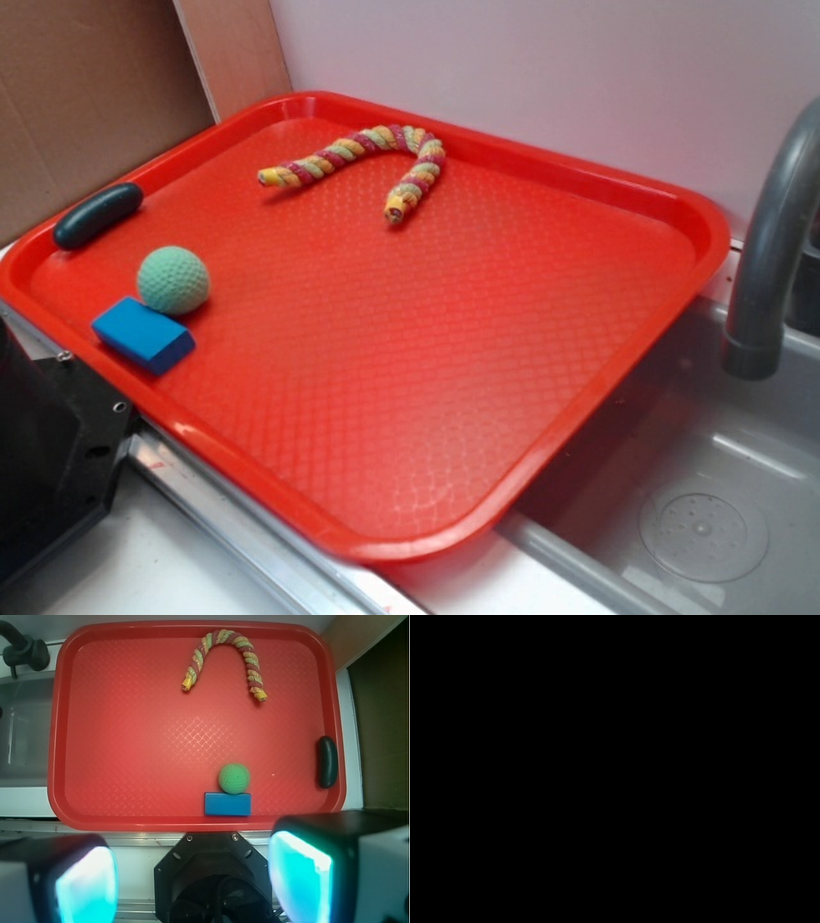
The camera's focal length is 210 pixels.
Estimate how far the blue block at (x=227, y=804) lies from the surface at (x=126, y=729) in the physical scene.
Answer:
176 mm
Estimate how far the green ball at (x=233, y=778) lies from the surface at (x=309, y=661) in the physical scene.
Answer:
221 mm
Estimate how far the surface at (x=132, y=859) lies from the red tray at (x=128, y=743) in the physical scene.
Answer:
163 mm
